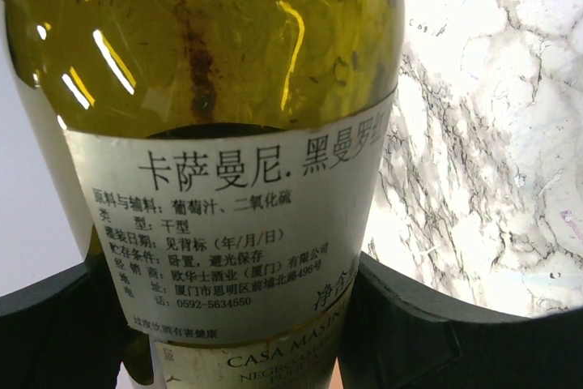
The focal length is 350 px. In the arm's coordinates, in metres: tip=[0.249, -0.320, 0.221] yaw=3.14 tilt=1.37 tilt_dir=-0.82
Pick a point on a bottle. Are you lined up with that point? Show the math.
Bottle: pixel (207, 104)
Going straight down, the gripper lands at: (556, 222)
Gap right in the image: about 0.090 m (measured in the arm's xy plane; from this camera angle, the point appears left of the landing spot)
Gap up in the image: about 0.039 m
Image right, in the arm's axes = (cos(yaw), sin(yaw)) = (cos(3.14), sin(3.14)) = (-1.000, 0.002)
Image up, in the arm's axes = (-sin(yaw), cos(yaw)) = (-0.002, -1.000)
Move = gap right * image right + gap up * image up = 0.090 * (-1.000, 0.002) + 0.039 * (-0.002, -1.000) = (-0.090, -0.039) m
New position = tip + move = (0.249, -0.320) + (-0.090, -0.039) = (0.159, -0.359) m
Length of the move = sqrt((-0.090)^2 + (-0.039)^2) = 0.098 m
Lined up (within 0.02 m)? 0.098 >= 0.02, so no
